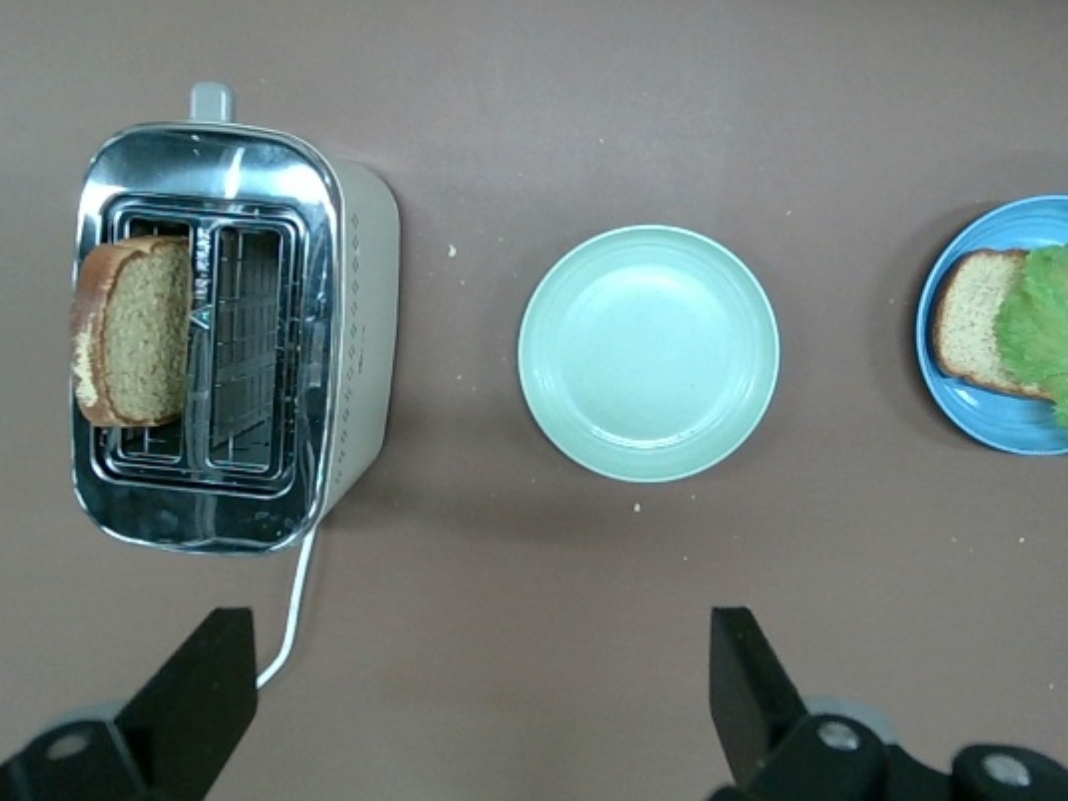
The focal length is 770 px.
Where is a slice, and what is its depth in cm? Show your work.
Location: (132, 301)
Endpoints: (131, 240), (131, 425)
Apparent size = 425 - 240 = 185 px
Real size ≈ 10.1 cm
Depth = focal length * real size / apparent size = 770 * 10.1 / 185 = 42.0 cm
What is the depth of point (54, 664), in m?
0.656
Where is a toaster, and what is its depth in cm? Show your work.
Location: (291, 224)
Endpoints: (226, 553), (240, 123)
Apparent size = sqrt((240 - 226)^2 + (553 - 123)^2) = 430 px
Real size ≈ 24.6 cm
Depth = focal length * real size / apparent size = 770 * 24.6 / 430 = 44.1 cm
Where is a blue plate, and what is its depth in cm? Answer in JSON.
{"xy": [1009, 423], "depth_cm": 59.9}
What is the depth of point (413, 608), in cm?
64.1
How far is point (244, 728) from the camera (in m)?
0.143
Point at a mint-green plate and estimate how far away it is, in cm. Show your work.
Location: (650, 341)
Endpoints: (519, 353), (778, 353)
Apparent size = 778 - 519 = 259 px
Real size ≈ 19.8 cm
Depth = focal length * real size / apparent size = 770 * 19.8 / 259 = 58.9 cm
